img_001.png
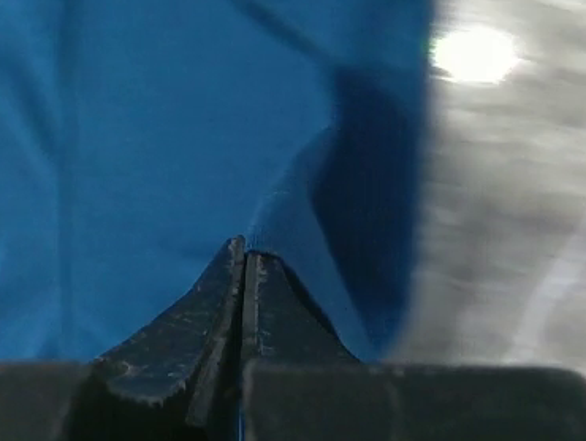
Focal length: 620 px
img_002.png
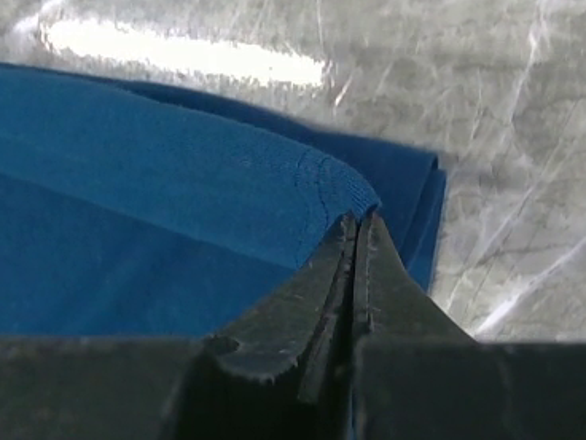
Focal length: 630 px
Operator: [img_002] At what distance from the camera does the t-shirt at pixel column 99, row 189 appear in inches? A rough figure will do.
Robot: 10
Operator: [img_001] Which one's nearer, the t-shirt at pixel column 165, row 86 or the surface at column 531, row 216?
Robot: surface at column 531, row 216
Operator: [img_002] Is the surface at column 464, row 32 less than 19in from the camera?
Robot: Yes.
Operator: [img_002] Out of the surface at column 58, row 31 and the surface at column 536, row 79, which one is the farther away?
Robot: surface at column 58, row 31
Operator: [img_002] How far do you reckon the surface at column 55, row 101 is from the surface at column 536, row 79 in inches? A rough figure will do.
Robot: 7
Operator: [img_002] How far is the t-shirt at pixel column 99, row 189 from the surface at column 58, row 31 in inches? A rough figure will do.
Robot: 3
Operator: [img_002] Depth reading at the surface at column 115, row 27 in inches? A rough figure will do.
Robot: 10
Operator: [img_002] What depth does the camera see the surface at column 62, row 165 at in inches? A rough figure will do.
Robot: 10
